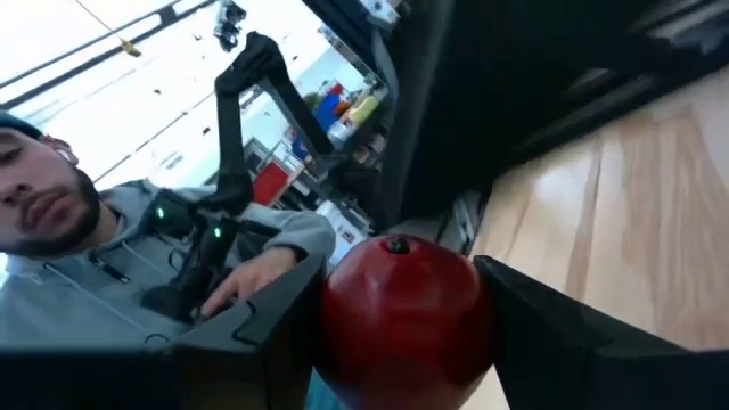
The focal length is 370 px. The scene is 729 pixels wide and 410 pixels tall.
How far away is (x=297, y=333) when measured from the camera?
7.7 cm

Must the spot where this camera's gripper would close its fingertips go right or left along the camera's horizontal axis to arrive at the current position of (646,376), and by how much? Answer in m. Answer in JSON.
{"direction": "right", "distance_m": 0.026}

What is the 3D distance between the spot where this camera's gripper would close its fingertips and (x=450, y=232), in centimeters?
39.7

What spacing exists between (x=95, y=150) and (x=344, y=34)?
12.062 feet

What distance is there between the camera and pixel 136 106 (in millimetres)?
3364

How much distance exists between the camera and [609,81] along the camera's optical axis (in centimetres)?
40.2

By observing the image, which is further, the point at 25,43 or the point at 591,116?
the point at 25,43

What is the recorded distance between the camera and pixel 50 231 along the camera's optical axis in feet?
1.532

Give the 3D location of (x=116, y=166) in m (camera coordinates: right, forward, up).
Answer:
(-2.279, 3.357, 0.374)

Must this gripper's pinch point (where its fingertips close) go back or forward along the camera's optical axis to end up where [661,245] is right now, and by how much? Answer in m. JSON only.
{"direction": "forward", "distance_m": 0.135}

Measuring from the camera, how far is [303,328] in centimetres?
8.0

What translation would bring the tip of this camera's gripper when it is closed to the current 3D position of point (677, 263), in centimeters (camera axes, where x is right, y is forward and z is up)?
(18.2, 11.8, -1.6)

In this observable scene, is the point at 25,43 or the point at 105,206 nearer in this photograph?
the point at 105,206

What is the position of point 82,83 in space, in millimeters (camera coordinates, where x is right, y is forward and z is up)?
(-2407, 3112, 1054)

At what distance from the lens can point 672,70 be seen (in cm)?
32.8

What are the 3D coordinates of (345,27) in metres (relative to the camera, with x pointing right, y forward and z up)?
(-0.024, 0.442, 0.216)

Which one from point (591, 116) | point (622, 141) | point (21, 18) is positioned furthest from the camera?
point (21, 18)

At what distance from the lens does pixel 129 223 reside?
1.786 feet

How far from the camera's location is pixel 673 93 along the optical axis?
340 mm

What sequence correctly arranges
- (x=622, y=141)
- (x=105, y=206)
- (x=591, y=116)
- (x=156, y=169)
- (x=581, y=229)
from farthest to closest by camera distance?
(x=156, y=169) → (x=105, y=206) → (x=591, y=116) → (x=622, y=141) → (x=581, y=229)

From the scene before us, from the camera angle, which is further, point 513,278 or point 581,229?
point 581,229

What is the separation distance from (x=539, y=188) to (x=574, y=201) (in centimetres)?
6.3

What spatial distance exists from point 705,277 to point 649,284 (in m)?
0.028

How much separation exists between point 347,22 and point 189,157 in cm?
360.7

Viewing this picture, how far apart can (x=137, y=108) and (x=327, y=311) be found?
4.002m

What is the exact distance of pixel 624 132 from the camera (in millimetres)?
356

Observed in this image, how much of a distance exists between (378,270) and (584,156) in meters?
0.379
